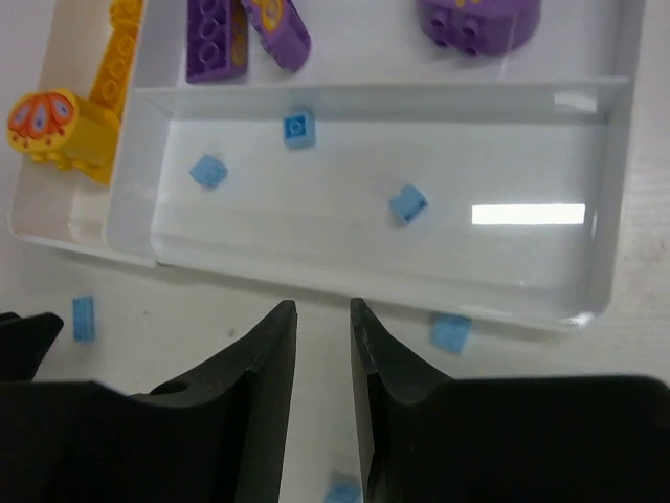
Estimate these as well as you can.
From where this photo was taken, how far away is the point at 525,362? (in centimetres) Format: JSON
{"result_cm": 19.5}
the depth at the point at 154,247? (in centimetres) Format: JSON
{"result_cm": 27.5}
What's the camera depth reading for the point at 233,367? (in centimetres) Format: JSON
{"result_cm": 8.7}
How far does the point at 404,318 lie from the point of view of this shot? (in centimetres) Format: JSON
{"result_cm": 21.7}
Along the viewing direction, how far away is the point at 34,244? (in centimetres) Format: JSON
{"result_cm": 32.5}
Say whether the point at 645,144 is located less than 40 centimetres from the camera that shot this. Format: JSON
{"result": true}
How far is the point at 578,195 from me, looking through this camera? (in centimetres) Format: JSON
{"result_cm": 19.2}
